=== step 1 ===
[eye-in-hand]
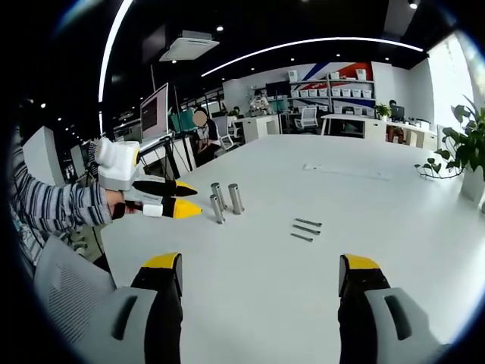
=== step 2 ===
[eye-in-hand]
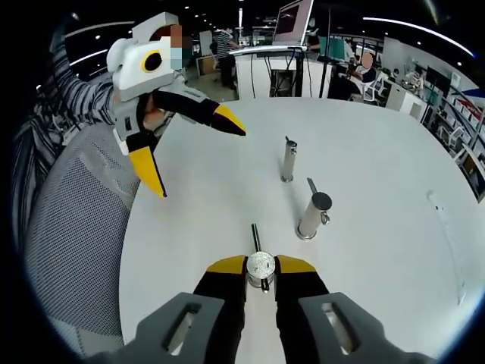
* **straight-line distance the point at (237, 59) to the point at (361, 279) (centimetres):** 210.6
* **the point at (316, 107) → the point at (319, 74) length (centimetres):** 165.9
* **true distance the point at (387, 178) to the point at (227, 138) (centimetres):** 32.5
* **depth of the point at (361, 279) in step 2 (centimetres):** 12.9
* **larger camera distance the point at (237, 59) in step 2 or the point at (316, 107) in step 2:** point at (237, 59) in step 2
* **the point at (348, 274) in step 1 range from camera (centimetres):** 9.5
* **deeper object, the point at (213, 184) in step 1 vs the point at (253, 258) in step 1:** point at (213, 184) in step 1
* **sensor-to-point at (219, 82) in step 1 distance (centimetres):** 537.0
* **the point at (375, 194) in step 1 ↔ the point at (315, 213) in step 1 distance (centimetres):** 18.1
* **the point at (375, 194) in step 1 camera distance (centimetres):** 30.9
